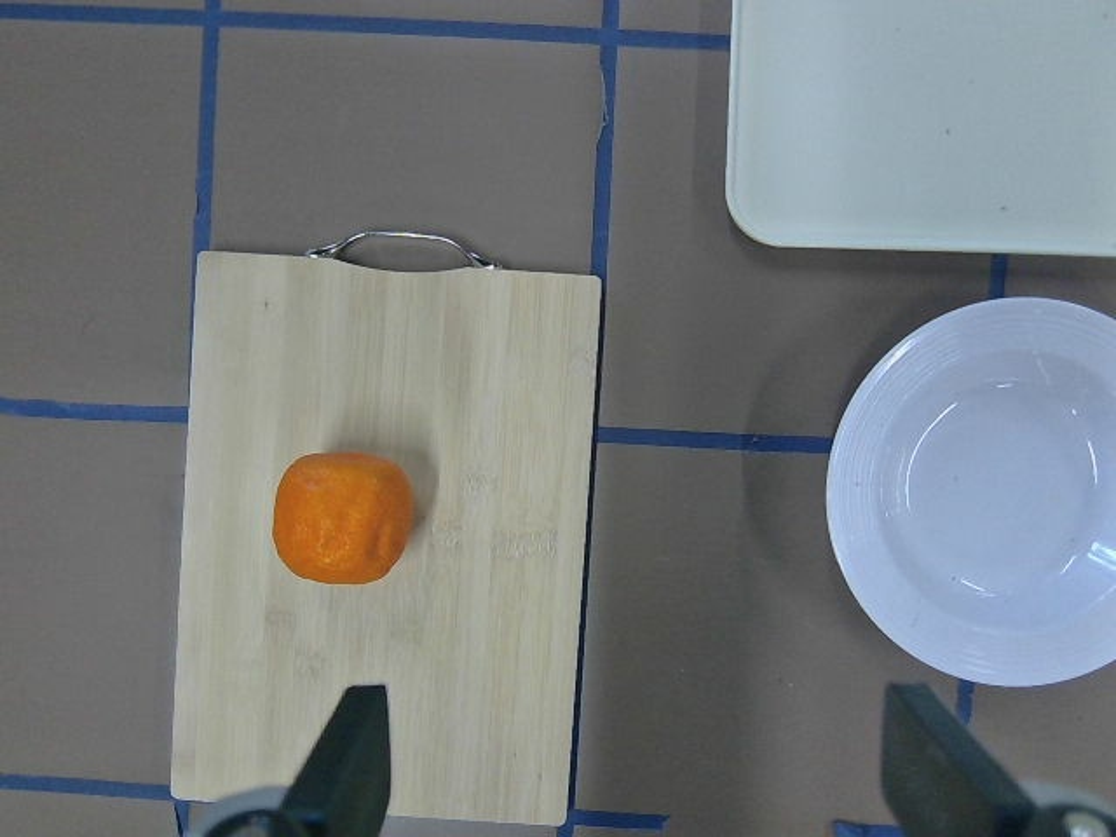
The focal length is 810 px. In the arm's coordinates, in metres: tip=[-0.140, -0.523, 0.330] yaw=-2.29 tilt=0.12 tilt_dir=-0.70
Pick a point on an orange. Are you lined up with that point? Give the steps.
Orange: pixel (342, 522)
Spot straight below the gripper: (589, 519)
Offset right in the image ≈ -0.130 m
Offset up in the image ≈ 0.010 m
Image right, in the arm's axes = (cos(yaw), sin(yaw)) = (cos(-2.29), sin(-2.29)) = (-0.659, -0.752)
Image up, in the arm's axes = (-sin(yaw), cos(yaw)) = (0.752, -0.659)
Move = offset right * image right + offset up * image up = -0.130 * (-0.659, -0.752) + 0.010 * (0.752, -0.659) = (0.093, 0.091) m
Goal = tip + move = (-0.140, -0.523) + (0.093, 0.091) = (-0.047, -0.432) m
Length of the move = sqrt(0.093^2 + 0.091^2) = 0.130 m
Lined up (within 0.02 m)? 0.130 >= 0.02, so no
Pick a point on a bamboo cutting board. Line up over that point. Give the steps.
Bamboo cutting board: pixel (455, 374)
Spot straight below the gripper: (589, 519)
Offset right in the image ≈ -0.078 m
Offset up in the image ≈ 0.091 m
Image right, in the arm's axes = (cos(yaw), sin(yaw)) = (cos(-2.29), sin(-2.29)) = (-0.659, -0.752)
Image up, in the arm's axes = (-sin(yaw), cos(yaw)) = (0.752, -0.659)
Move = offset right * image right + offset up * image up = -0.078 * (-0.659, -0.752) + 0.091 * (0.752, -0.659) = (0.120, -0.001) m
Goal = tip + move = (-0.140, -0.523) + (0.120, -0.001) = (-0.020, -0.524) m
Length of the move = sqrt(0.120^2 + (-0.001)^2) = 0.120 m
Lined up before moving (within 0.02 m)? 0.120 >= 0.02, so no
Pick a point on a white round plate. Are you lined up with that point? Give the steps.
White round plate: pixel (970, 489)
Spot straight below the gripper: (589, 519)
Offset right in the image ≈ 0.230 m
Offset up in the image ≈ 0.014 m
Image right, in the arm's axes = (cos(yaw), sin(yaw)) = (cos(-2.29), sin(-2.29)) = (-0.659, -0.752)
Image up, in the arm's axes = (-sin(yaw), cos(yaw)) = (0.752, -0.659)
Move = offset right * image right + offset up * image up = 0.230 * (-0.659, -0.752) + 0.014 * (0.752, -0.659) = (-0.141, -0.182) m
Goal = tip + move = (-0.140, -0.523) + (-0.141, -0.182) = (-0.281, -0.705) m
Length of the move = sqrt((-0.141)^2 + (-0.182)^2) = 0.230 m
Lined up (within 0.02 m)? 0.230 >= 0.02, so no
